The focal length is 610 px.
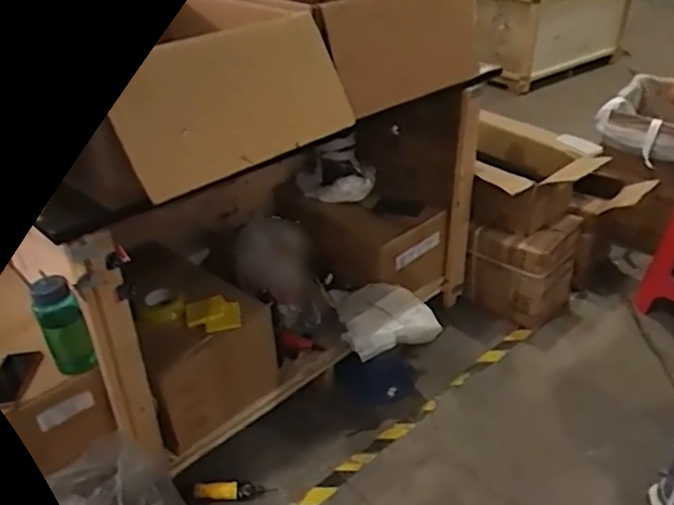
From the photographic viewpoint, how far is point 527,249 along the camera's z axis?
210.8cm

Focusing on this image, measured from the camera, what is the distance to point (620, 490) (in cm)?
162.6

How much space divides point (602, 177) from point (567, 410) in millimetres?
1102

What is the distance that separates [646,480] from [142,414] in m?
1.314

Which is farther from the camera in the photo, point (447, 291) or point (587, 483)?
point (447, 291)

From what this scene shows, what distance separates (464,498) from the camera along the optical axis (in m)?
1.649

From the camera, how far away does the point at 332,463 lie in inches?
67.44

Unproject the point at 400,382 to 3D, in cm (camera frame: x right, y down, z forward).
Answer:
(20.2, 41.3, 192.9)

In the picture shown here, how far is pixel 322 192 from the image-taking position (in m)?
2.270

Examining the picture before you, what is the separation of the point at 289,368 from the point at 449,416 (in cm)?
51.3

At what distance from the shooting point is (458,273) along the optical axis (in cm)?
226.8

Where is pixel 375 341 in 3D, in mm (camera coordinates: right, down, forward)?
(113, 260, 1776)

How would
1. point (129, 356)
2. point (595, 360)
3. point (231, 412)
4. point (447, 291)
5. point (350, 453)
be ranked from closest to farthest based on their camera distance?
point (129, 356) → point (231, 412) → point (350, 453) → point (595, 360) → point (447, 291)

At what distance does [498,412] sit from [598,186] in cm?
116.2

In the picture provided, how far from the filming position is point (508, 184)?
210.5cm

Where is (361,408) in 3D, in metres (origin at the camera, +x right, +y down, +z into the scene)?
(0.076, 0.490, 1.918)

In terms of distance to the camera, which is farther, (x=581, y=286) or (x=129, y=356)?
(x=581, y=286)

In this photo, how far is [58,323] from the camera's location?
120.8cm

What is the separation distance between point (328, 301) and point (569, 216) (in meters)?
0.981

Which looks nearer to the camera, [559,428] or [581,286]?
[559,428]

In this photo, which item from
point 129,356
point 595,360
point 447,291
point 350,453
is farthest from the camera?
point 447,291

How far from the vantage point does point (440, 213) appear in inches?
80.90

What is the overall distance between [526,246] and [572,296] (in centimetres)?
48.6
